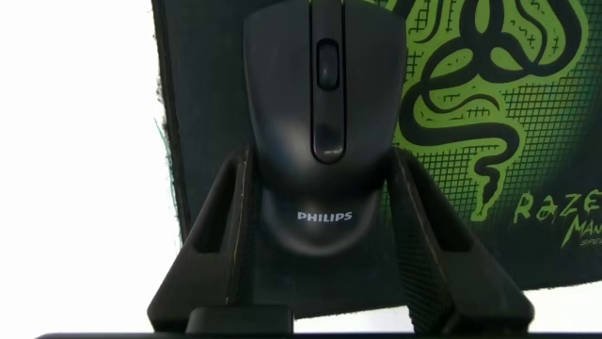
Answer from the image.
Depth comparison between pixel (527, 234) and pixel (498, 106): which is farther?
pixel (527, 234)
Let me know the depth of pixel (75, 209).
roughly 13.5 cm
Need depth of pixel (461, 28) from the camera.
roughly 13.4 cm
What distance separates pixel (548, 140) from the camera?
roughly 16.1 cm
